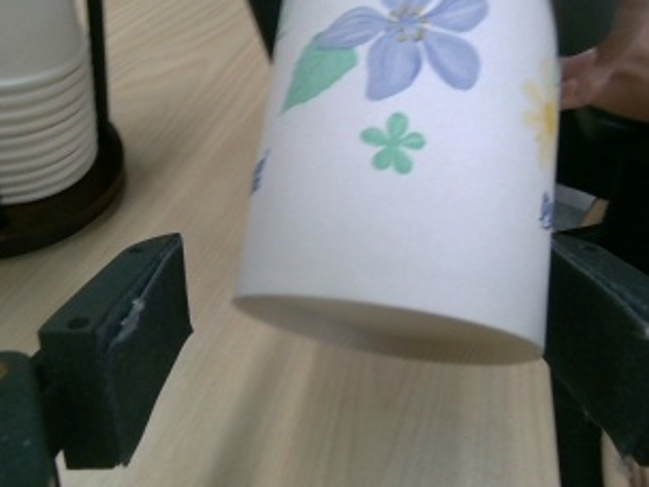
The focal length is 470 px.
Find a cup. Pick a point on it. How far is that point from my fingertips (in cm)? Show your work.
Where the fingertips would meet: at (351, 261), depth ≈ 11.4 cm
Cup: at (396, 268), depth ≈ 6.4 cm
Forward = object depth - fingertip depth = 6.4 - 11.4 = -5.0 cm
Right of the fingertips ≈ 0.2 cm
Down from the fingertips ≈ -0.2 cm
Distance = √(forward² + right² + down²) = √((-5.0)² + 0.2² + (-0.2)²) = 5.0 cm
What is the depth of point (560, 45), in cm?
8.4
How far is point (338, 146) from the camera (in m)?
0.07
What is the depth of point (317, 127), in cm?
7.1
